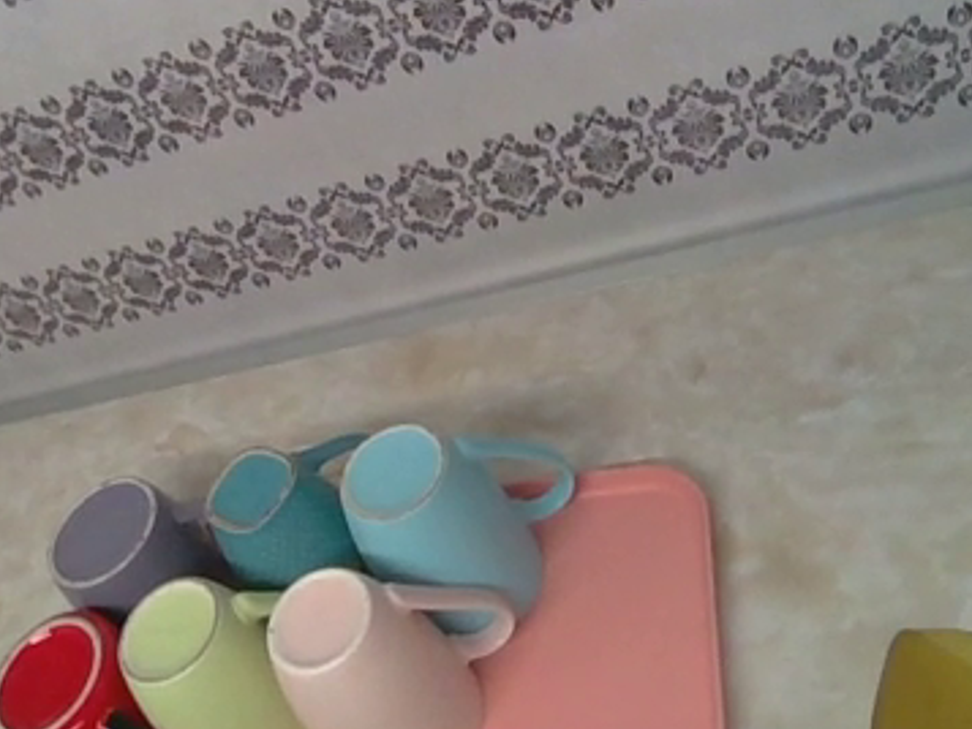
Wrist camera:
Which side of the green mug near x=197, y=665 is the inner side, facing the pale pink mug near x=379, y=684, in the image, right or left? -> Right.
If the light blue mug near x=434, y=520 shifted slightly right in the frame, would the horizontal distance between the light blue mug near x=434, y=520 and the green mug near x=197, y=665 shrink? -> No.
